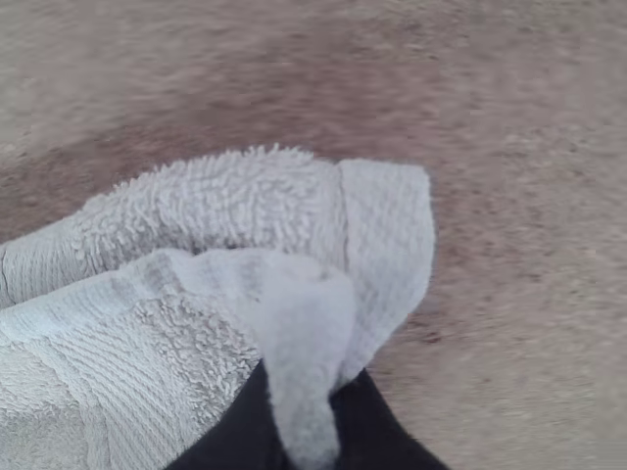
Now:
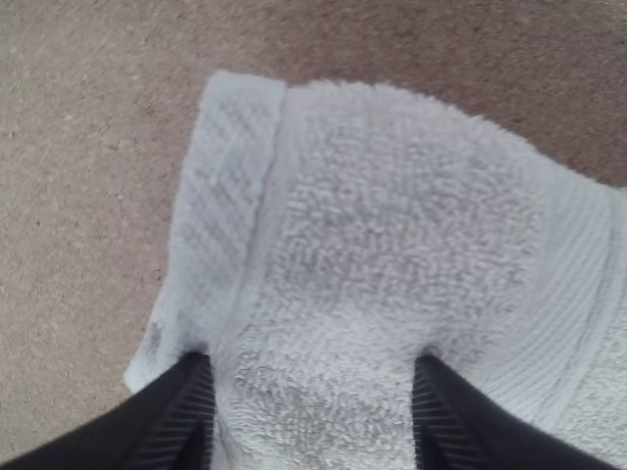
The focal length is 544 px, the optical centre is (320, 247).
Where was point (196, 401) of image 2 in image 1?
on the gripper
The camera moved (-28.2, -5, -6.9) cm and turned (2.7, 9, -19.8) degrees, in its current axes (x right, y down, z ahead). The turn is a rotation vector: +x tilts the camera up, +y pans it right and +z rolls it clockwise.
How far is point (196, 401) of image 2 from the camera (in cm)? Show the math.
Match in image 1: it moves with the camera, so can't triangulate
Depth by eye ~ 10.0 cm
